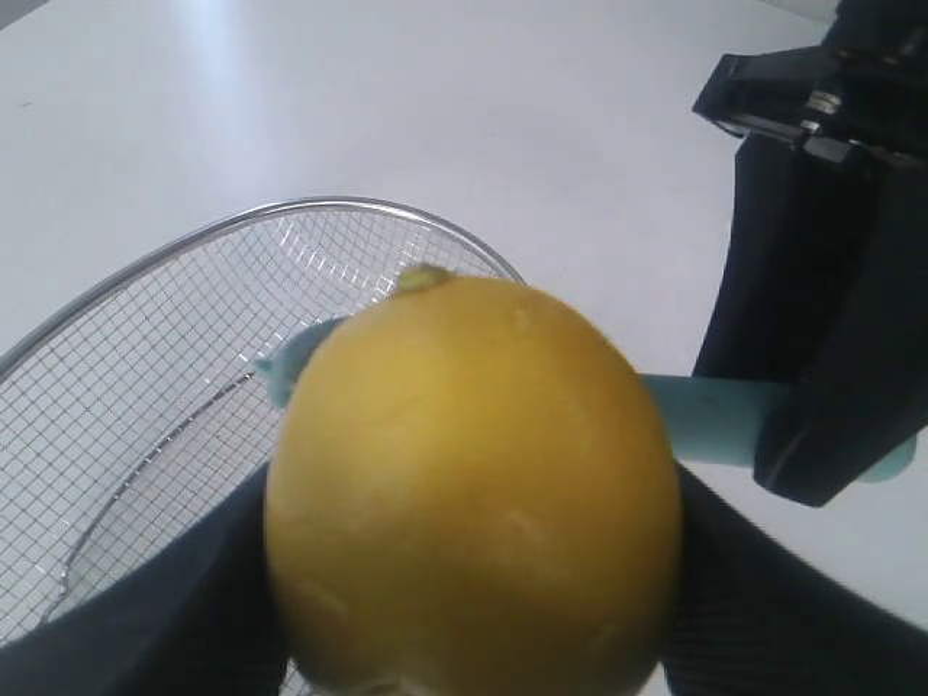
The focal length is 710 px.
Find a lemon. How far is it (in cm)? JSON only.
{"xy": [474, 522], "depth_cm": 7.9}
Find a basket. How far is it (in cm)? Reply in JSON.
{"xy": [137, 409], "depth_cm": 33.0}
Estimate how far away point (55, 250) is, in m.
0.397
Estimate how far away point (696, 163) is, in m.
0.482
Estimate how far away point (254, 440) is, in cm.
32.7
